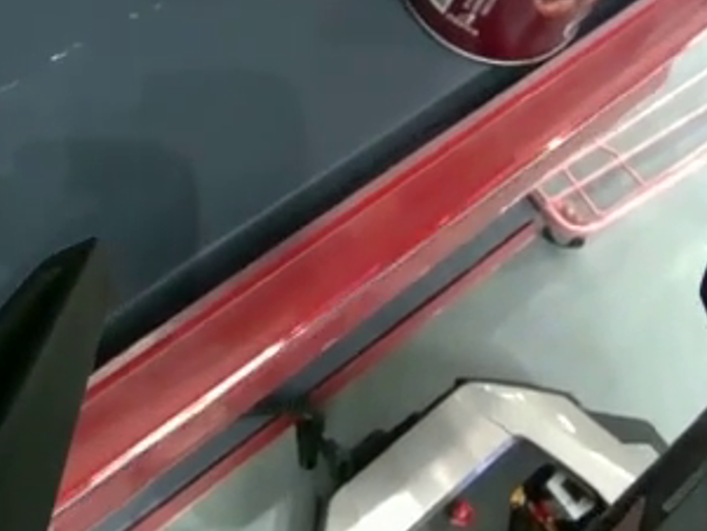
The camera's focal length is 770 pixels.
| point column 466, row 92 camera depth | 252 millimetres |
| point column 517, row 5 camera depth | 227 millimetres |
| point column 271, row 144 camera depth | 232 millimetres |
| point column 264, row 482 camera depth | 1113 millimetres |
